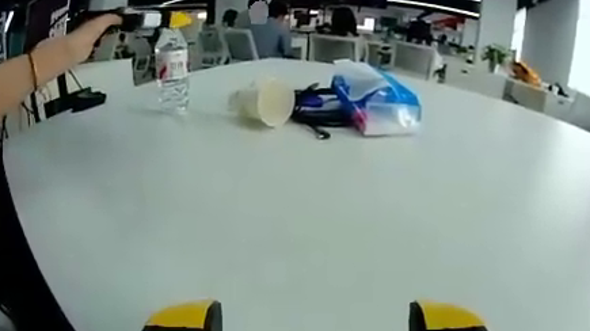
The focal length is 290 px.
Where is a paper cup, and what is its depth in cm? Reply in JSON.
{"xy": [266, 103], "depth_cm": 40.1}
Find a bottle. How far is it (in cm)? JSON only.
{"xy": [170, 50], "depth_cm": 42.9}
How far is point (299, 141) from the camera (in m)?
0.383
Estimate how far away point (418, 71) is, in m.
2.638
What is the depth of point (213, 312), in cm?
9.4
